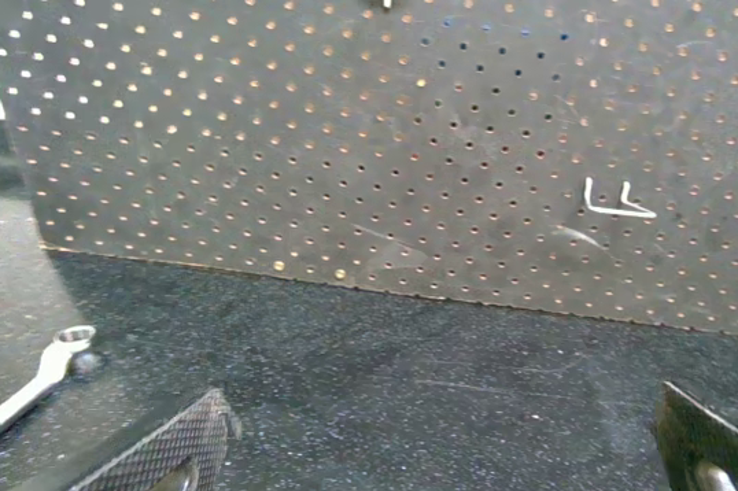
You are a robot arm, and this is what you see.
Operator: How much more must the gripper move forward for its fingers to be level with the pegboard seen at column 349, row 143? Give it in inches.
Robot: 9.9 in
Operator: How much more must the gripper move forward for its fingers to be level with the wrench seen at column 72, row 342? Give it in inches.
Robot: 6.0 in
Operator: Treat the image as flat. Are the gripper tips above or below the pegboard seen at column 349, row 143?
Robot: below
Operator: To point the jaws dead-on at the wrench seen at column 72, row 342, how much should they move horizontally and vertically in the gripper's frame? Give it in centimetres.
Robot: 25.3 cm to the left / 11.6 cm down
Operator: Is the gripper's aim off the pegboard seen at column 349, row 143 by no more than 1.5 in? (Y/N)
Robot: N
